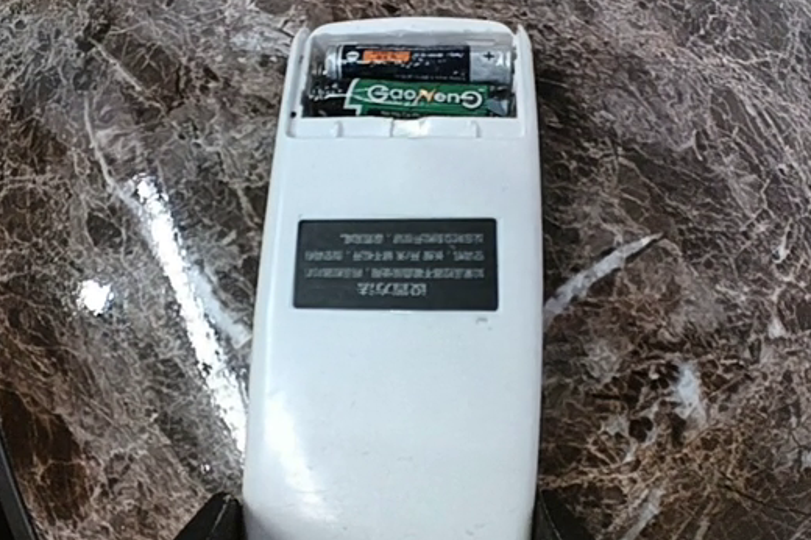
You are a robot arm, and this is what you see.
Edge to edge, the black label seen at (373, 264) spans 1.6 cm.
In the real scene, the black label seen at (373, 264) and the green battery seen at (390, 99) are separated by 3.6 cm, point to point.
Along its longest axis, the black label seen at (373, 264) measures 3.6 cm.
